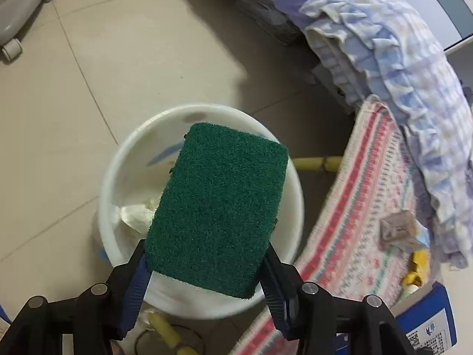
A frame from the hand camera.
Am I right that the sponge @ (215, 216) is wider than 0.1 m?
no

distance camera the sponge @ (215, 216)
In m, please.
0.103 m

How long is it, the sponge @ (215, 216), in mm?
78 mm

